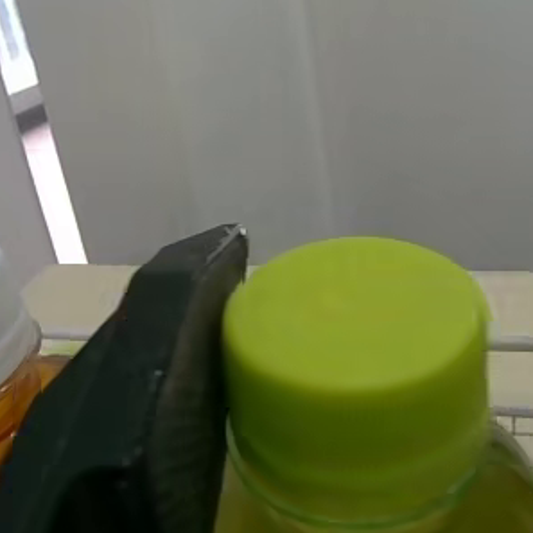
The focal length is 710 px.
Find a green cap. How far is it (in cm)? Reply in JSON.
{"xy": [354, 338], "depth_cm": 7.8}
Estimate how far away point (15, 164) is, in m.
0.874
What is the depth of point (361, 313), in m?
0.081
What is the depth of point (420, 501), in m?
0.080
